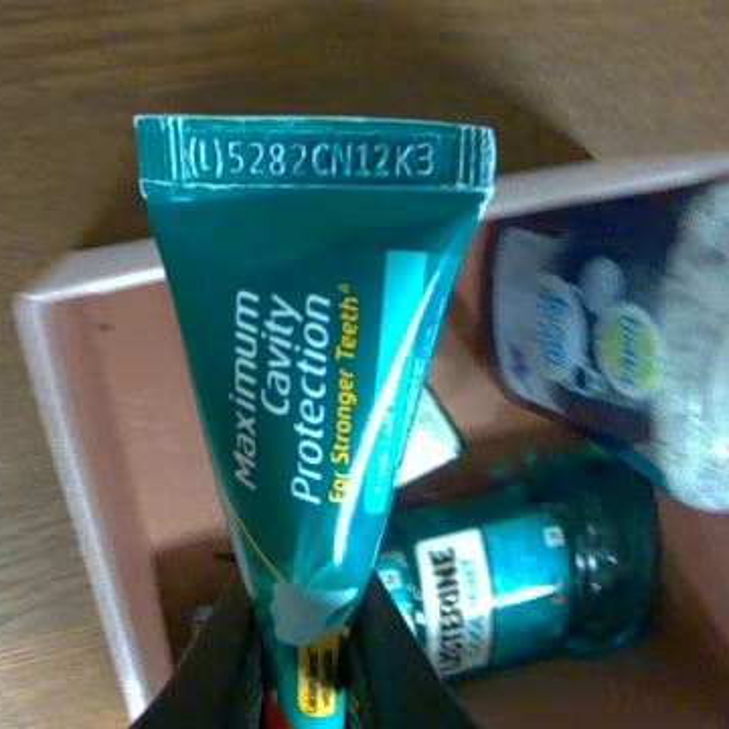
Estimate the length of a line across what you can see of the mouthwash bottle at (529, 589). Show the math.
Actual span ≈ 6.7 cm
Opposite edges: (502, 488), (547, 652)
Apparent span = √((547 - 502)² + (652 - 488)²) = 170 px
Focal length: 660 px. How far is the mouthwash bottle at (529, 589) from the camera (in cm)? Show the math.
Distance from the camera = focal length · actual span / apparent span = 660 · 6.7 / 170 = 26.0 cm
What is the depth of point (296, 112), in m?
0.213
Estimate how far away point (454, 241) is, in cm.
6.1
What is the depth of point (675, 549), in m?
0.245
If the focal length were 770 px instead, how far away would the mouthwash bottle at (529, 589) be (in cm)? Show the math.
Distance from the camera = focal length · actual span / apparent span = 770 · 6.7 / 170 = 30.3 cm
